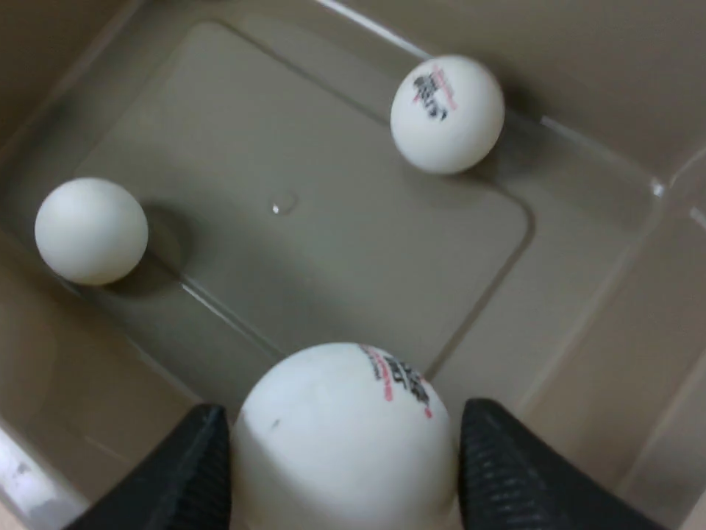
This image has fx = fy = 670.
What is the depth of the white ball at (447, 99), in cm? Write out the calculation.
Physical span ≈ 4.0 cm
Edges: (447, 56), (447, 173)
Span in the image = 173 - 56 = 117 px
Depth = focal length * physical span / span in the image = 670 * 4.0 / 117 = 22.9 cm
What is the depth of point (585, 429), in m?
0.177
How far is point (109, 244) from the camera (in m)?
0.241
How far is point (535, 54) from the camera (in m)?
0.239
